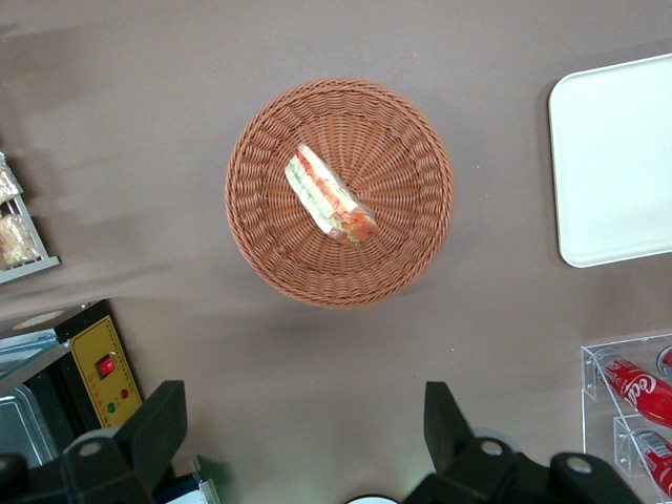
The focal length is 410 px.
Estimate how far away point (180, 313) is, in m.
0.621
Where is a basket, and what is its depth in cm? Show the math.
Position in the image: (404, 226)
Edges: (339, 79), (339, 307)
Size in the image = 307 - 79 = 228 px
Real size ≈ 28.9 cm
Distance from the camera = focal length · real size / size in the image = 410 · 28.9 / 228 = 52.0 cm
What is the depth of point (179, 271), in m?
0.606
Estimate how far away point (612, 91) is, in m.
0.537
